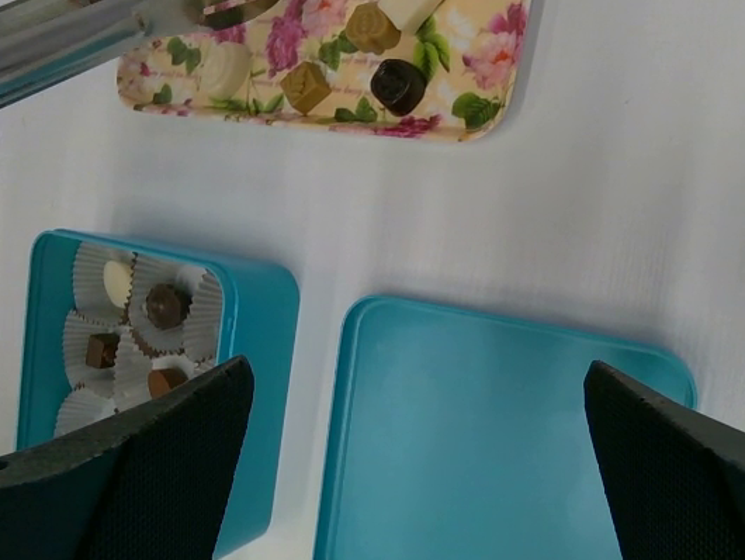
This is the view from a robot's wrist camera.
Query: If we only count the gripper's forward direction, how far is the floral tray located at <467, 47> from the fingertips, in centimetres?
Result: About 20.4 cm.
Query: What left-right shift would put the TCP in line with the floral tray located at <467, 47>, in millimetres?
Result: Right by 23 mm.
